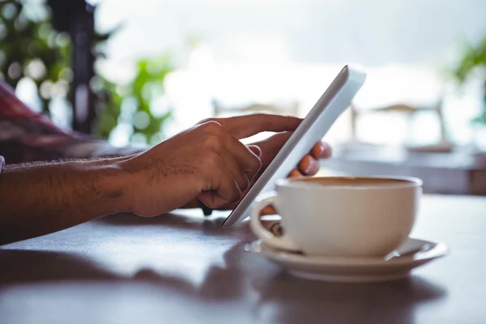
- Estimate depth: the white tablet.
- 81.9 cm
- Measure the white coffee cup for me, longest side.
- 12.4 cm
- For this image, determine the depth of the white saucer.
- 64.0 cm
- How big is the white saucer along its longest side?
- 14.4 cm
